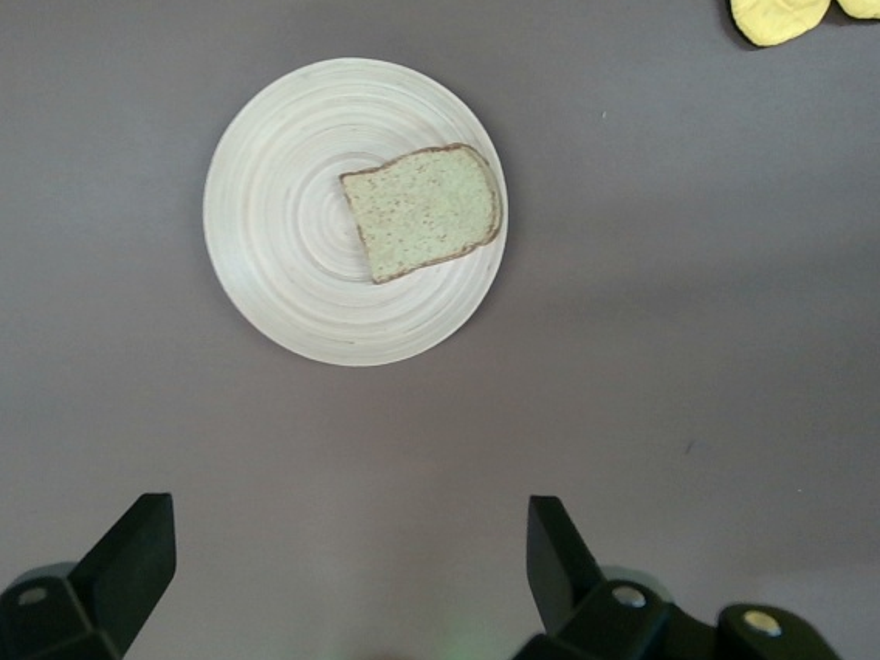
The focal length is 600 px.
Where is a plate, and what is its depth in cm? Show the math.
Position in the image: (285, 251)
Endpoints: (355, 59), (355, 364)
Apparent span = 364 - 59 = 305 px
Physical span ~ 30.3 cm
Depth = focal length * physical span / apparent span = 600 * 30.3 / 305 = 59.6 cm
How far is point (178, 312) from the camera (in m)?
0.65
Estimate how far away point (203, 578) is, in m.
0.71
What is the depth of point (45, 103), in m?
0.61
